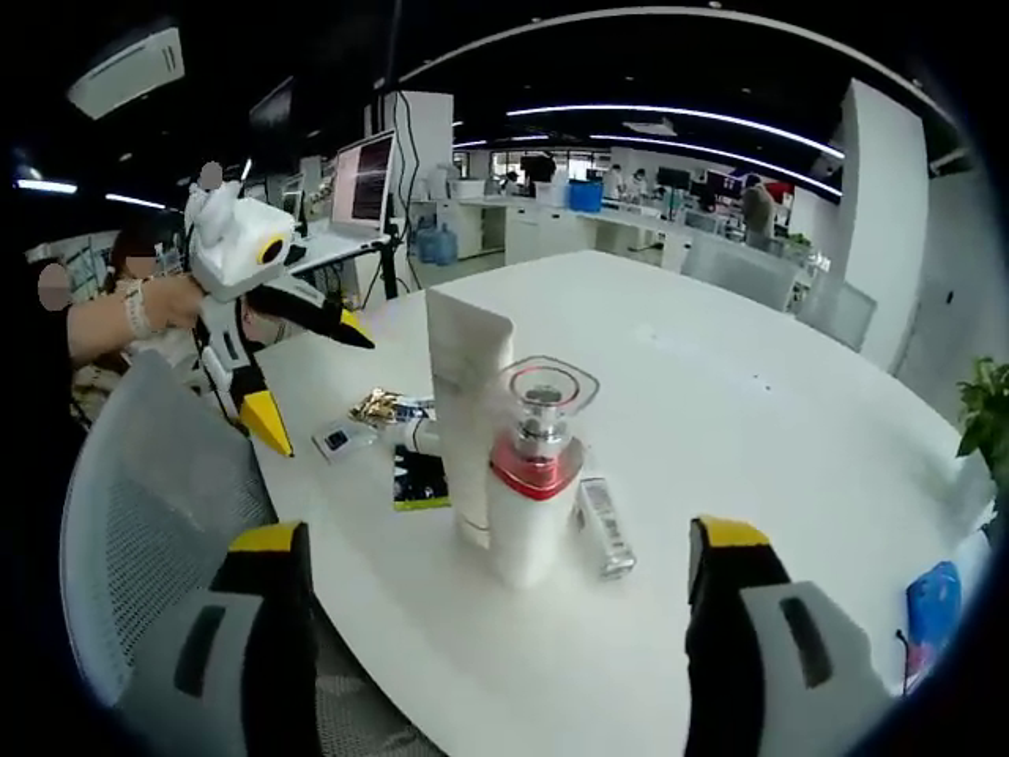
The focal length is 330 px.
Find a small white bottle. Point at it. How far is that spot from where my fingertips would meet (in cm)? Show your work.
Where the fingertips would meet: pixel (529, 513), depth ≈ 12.8 cm
Small white bottle: pixel (538, 458), depth ≈ 13.9 cm
Forward = object depth − fingertip depth = 13.9 − 12.8 = 1.1 cm
Right of the fingertips ≈ 0.4 cm
Down from the fingertips ≈ -2.1 cm
Distance = √(forward² + right² + down²) = √(1.1² + 0.4² + (-2.1)²) = 2.4 cm
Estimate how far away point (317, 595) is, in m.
0.182
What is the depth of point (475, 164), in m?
4.892
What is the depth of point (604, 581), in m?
0.205
